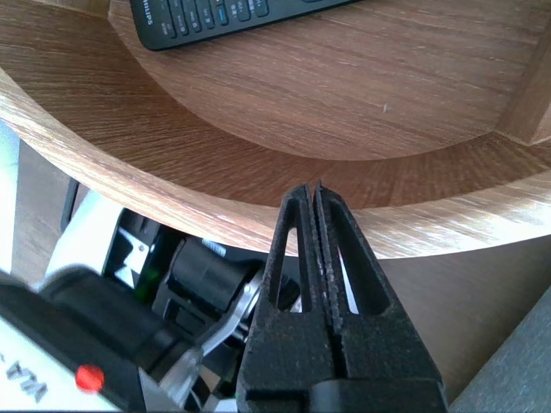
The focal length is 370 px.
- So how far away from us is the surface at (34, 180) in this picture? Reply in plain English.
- 100.3 centimeters or so.
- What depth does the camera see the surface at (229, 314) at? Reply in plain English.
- Estimated at 56.9 centimeters.
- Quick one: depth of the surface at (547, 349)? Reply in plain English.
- Estimated at 47.6 centimeters.
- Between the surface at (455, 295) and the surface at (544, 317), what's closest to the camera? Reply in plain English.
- The surface at (544, 317) sits closer.
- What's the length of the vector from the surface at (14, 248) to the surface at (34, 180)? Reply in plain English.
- 24.2 centimeters
